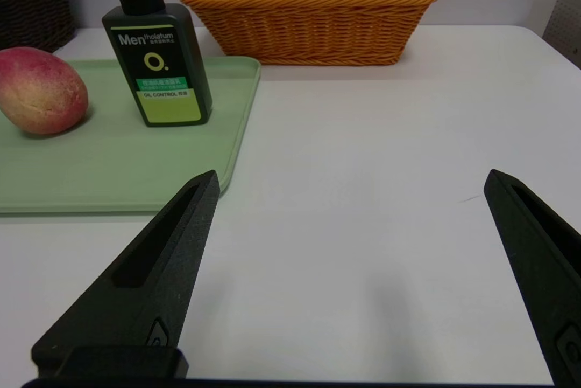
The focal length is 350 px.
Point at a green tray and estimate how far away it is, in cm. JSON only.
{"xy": [113, 166], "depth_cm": 30.0}
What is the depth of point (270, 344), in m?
0.19
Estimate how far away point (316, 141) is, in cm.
32.7
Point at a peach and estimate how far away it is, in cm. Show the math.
Position in the image: (36, 87)
Opposite edges: (27, 47), (49, 133)
Span in pixels = √((49 - 27)² + (133 - 47)²) = 89 px
Actual span ≈ 7.6 cm
Depth = focal length × actual span / span in pixels = 350 × 7.6 / 89 = 29.9 cm
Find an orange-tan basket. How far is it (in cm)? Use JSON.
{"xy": [352, 33], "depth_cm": 40.8}
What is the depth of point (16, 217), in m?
0.26
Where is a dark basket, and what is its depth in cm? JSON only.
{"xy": [32, 23], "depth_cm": 45.6}
